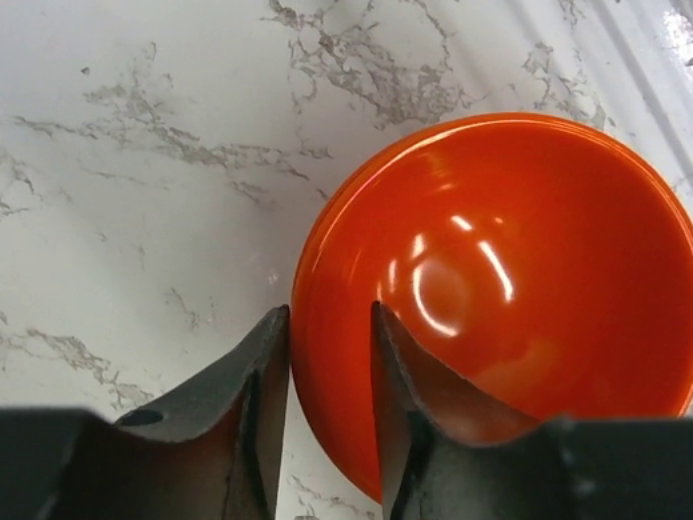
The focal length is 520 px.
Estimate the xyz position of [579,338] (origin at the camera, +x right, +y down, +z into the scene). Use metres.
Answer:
(0.074, 0.025, 0.168)

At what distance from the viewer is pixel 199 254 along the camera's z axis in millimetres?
200

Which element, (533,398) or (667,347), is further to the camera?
(533,398)

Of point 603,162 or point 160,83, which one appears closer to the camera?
point 603,162

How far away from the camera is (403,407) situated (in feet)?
0.265

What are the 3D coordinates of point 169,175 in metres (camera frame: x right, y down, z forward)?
(-0.067, -0.032, 0.196)

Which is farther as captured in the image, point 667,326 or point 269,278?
point 269,278

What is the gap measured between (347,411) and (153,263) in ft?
0.329

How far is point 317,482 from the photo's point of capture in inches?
8.52

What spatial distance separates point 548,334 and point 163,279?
14.2cm

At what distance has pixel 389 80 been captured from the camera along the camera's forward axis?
19.2 cm

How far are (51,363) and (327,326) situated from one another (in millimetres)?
128

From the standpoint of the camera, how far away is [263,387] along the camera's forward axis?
95 mm

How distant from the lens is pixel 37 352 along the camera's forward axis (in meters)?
0.205

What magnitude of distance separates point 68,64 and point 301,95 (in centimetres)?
8.7

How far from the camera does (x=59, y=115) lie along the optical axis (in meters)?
0.191

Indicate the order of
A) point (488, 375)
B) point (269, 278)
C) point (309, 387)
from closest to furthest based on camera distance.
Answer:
point (309, 387)
point (488, 375)
point (269, 278)

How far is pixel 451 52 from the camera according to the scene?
0.191 m

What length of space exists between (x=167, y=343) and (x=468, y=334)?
0.116 meters

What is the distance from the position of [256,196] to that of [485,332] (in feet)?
0.317

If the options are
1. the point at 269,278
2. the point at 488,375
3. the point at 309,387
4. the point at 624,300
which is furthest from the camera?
the point at 269,278

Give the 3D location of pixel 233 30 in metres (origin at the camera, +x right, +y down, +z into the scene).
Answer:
(-0.041, -0.084, 0.188)

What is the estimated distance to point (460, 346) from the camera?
0.588ft
